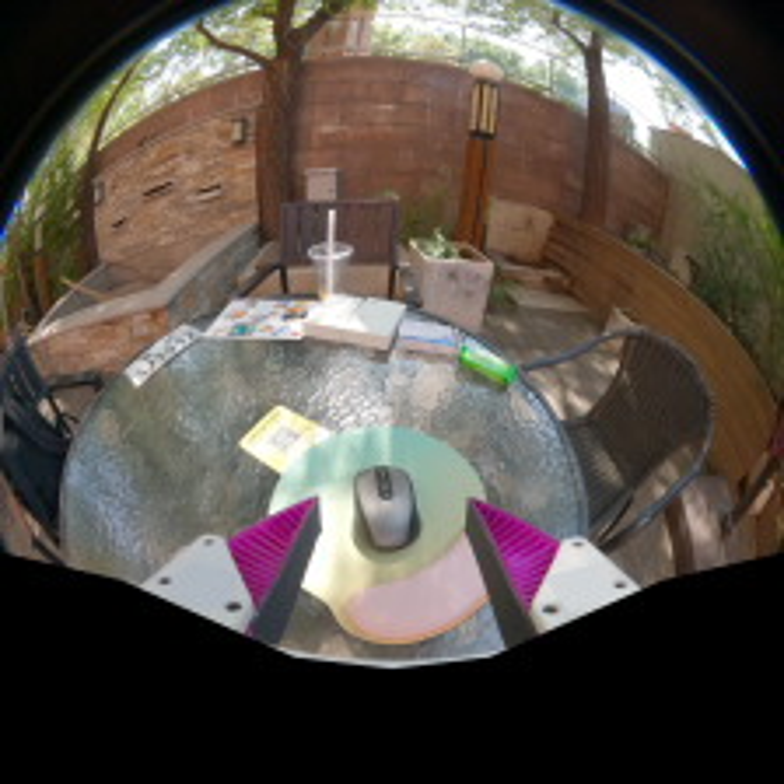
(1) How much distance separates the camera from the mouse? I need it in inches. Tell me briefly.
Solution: Close to 10.4 inches.
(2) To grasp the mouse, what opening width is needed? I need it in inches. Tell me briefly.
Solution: Maybe 2.0 inches.
